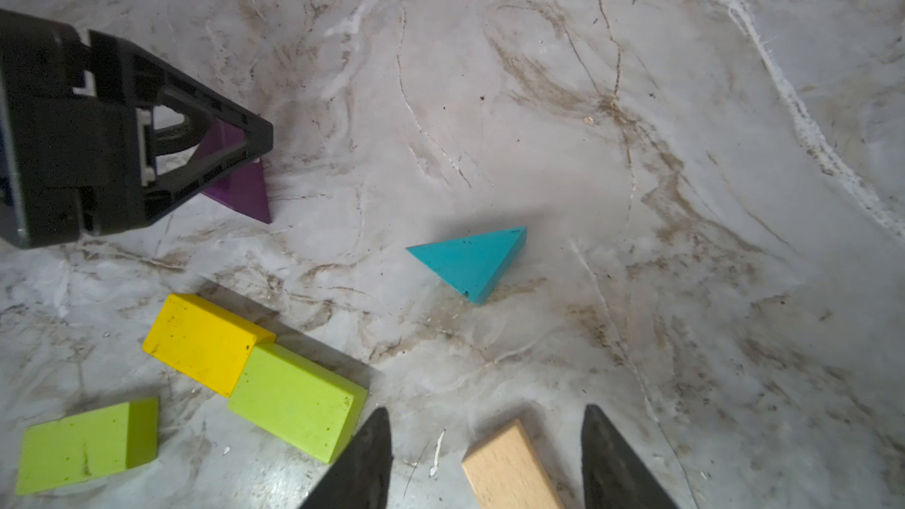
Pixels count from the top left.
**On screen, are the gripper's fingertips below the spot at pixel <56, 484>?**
no

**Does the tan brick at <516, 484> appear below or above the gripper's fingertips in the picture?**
below

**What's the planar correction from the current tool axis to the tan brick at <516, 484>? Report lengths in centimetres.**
right by 1.1 centimetres, down by 6.8 centimetres

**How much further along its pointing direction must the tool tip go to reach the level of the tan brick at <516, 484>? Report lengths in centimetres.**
2.4 centimetres

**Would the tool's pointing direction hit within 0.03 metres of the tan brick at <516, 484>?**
no

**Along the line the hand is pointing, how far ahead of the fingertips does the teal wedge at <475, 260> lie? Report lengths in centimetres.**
7.2 centimetres

